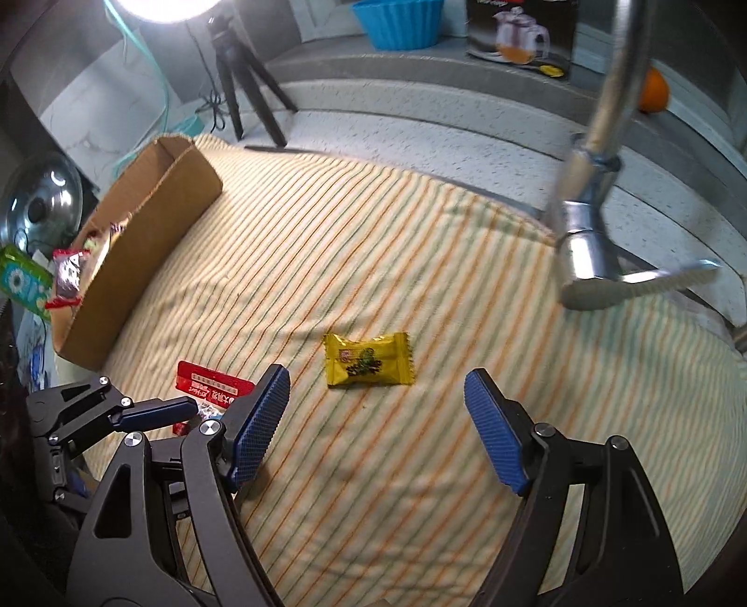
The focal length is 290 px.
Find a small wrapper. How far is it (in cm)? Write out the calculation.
Position in the image: (382, 359)
Endpoints: (325, 359), (410, 358)
Apparent size = √((410 − 325)² + (359 − 358)²) = 85 px
True size ≈ 4.7 cm
Distance from the camera = focal length × true size / apparent size = 290 × 4.7 / 85 = 16.0 cm
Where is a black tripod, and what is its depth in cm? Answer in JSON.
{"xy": [234, 68], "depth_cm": 23.4}
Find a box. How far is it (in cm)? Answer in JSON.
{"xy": [169, 184], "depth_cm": 19.2}
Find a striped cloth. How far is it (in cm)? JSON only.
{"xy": [377, 494], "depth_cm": 12.5}
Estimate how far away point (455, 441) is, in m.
0.13
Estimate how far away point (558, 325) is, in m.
0.14
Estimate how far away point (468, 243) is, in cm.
17.8
